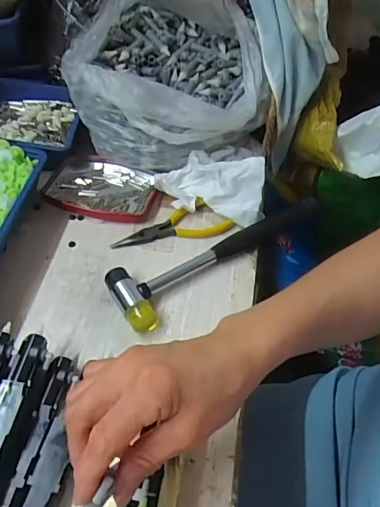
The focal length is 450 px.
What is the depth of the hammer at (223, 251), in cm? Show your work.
Edges: (104, 283), (318, 206)
True span parallel to the image plane ≈ 22.2 cm
Apparent span = √((318 - 104)² + (283 - 206)²) = 227 px
Depth = focal length · true span / apparent span = 450 · 22.2 / 227 = 44.0 cm
